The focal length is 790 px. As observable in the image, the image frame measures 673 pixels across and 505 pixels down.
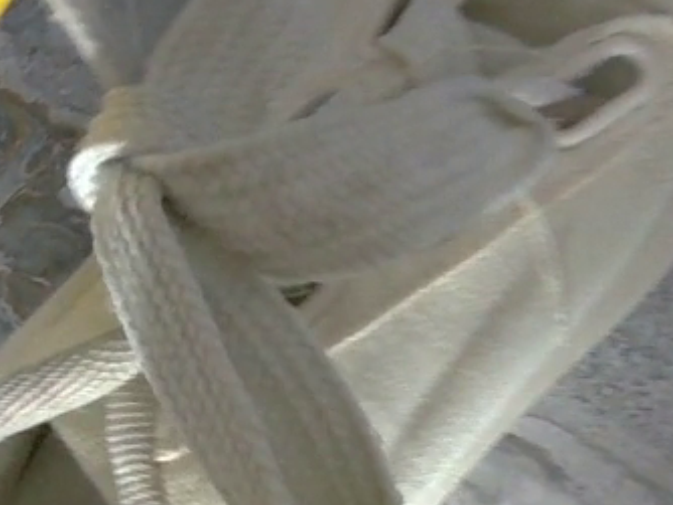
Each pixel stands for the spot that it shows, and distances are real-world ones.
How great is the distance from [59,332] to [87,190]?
23 millimetres

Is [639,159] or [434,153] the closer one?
[434,153]

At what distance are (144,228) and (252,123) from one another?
0.020 meters

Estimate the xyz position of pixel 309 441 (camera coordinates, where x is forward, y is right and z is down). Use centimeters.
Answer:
(9.0, -0.3, 2.2)

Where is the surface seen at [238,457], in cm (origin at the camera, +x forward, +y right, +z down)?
(8.3, -1.0, 2.2)

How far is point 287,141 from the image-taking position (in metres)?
0.088

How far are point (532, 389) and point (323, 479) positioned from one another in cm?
6.0

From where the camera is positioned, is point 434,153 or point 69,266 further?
point 69,266

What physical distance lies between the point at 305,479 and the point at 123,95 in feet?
0.157

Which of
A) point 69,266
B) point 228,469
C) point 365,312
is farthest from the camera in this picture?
point 69,266

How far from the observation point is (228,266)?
3.52 inches

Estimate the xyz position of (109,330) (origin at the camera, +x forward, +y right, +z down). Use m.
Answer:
(0.097, -0.028, 0.010)

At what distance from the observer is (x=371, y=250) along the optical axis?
0.310 ft

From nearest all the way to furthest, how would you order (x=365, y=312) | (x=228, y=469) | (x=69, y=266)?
(x=228, y=469) → (x=365, y=312) → (x=69, y=266)

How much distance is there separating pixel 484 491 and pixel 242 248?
0.108 metres

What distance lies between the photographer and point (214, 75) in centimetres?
9.3

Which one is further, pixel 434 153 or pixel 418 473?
pixel 418 473

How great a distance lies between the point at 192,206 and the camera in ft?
0.285

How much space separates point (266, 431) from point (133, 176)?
0.032m

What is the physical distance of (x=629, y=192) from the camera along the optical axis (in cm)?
13.4

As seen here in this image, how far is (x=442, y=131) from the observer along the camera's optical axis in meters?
0.099

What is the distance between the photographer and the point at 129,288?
0.084 m

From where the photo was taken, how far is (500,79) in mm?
132
